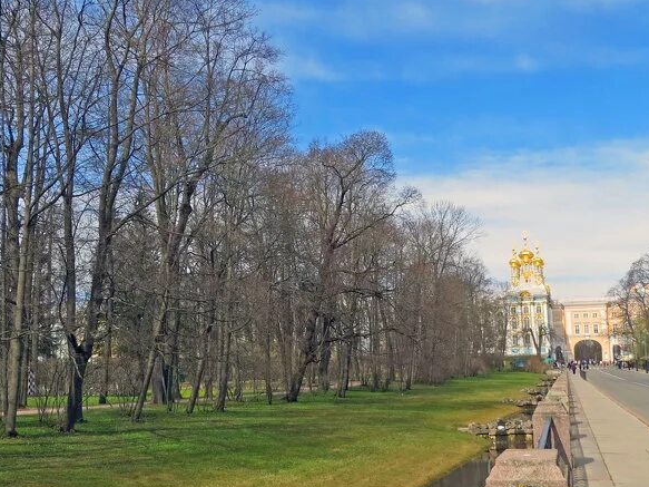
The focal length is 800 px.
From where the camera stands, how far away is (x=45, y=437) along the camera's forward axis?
70.5 feet

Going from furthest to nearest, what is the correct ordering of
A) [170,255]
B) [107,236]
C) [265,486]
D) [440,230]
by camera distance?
1. [440,230]
2. [170,255]
3. [107,236]
4. [265,486]

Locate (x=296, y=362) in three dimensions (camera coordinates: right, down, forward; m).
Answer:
(-1.46, 6.22, 41.58)

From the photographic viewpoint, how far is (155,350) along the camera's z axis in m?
27.5

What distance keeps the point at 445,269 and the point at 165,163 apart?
126 feet

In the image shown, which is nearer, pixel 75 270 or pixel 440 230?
pixel 75 270

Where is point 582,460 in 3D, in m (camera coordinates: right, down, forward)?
(4.94, 4.16, 15.26)

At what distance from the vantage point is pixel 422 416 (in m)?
31.4

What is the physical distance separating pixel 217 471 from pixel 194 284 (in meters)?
15.2

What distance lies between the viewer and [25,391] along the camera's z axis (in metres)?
29.9

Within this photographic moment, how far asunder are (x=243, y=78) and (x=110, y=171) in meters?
10.2

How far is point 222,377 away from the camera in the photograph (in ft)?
108

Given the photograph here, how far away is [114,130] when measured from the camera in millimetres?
24916

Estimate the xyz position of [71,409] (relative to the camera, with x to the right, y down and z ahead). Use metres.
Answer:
(-7.48, 4.91, 23.53)

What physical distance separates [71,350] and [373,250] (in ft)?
81.2

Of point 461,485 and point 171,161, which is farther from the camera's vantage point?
point 171,161

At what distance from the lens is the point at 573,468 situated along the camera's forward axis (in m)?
13.6

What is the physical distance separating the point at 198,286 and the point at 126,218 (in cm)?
810

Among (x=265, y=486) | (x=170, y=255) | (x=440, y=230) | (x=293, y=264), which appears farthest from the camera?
(x=440, y=230)

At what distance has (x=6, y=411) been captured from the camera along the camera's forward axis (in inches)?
879

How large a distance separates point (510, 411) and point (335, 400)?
415 inches

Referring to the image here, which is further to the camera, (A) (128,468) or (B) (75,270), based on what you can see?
(B) (75,270)

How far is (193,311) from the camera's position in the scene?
95.3ft
